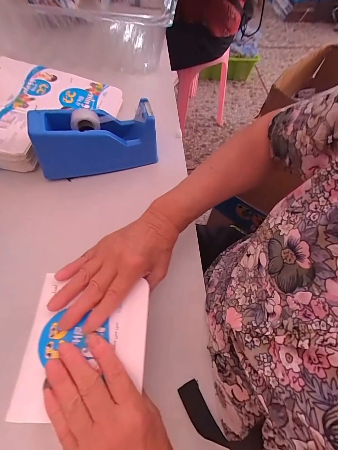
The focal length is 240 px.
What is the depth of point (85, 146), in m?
0.384
